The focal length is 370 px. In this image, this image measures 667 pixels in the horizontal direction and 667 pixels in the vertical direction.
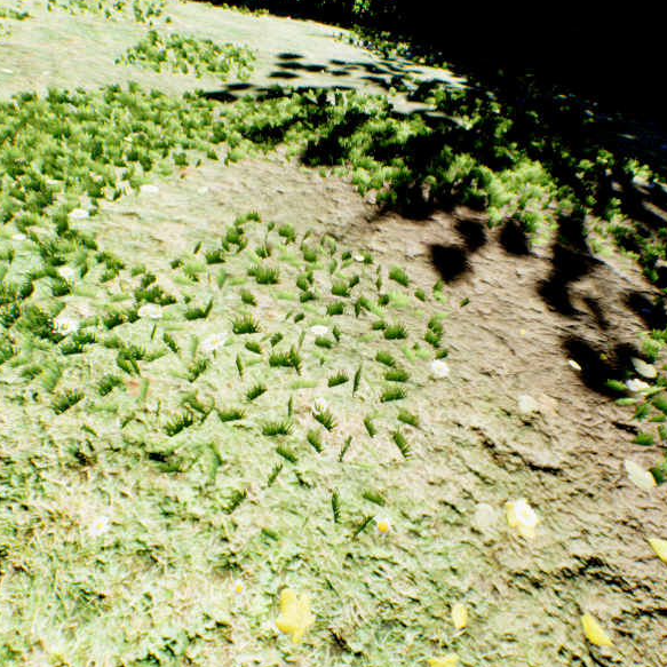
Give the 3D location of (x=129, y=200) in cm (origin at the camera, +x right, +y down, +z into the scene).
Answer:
(-128, -84, 234)

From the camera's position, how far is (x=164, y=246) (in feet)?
6.69

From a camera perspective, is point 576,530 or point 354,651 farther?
point 576,530

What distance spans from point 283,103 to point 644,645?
4.67 metres

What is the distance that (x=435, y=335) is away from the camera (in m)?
1.69

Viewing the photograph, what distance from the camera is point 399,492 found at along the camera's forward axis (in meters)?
1.23

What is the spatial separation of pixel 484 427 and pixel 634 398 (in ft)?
2.79

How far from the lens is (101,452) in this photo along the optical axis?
1207 mm

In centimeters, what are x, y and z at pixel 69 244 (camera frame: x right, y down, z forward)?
(-129, -44, 182)

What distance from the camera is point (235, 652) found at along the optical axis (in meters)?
0.91

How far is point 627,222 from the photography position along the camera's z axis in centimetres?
317

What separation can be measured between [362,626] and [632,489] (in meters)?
1.09

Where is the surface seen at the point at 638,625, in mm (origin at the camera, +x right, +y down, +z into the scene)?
(878, 838, 1032)

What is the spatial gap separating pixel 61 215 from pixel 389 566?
7.53 ft

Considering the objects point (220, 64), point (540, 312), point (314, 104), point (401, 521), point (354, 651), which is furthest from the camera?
point (220, 64)

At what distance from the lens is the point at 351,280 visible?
1.90 meters

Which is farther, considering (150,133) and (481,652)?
(150,133)

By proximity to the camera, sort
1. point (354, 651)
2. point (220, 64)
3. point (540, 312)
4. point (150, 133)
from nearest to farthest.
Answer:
point (354, 651) < point (540, 312) < point (150, 133) < point (220, 64)

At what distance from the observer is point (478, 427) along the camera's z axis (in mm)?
1432

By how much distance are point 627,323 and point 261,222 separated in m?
2.28

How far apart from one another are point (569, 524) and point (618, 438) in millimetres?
510

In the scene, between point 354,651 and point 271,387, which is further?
point 271,387

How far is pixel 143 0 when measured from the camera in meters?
6.86
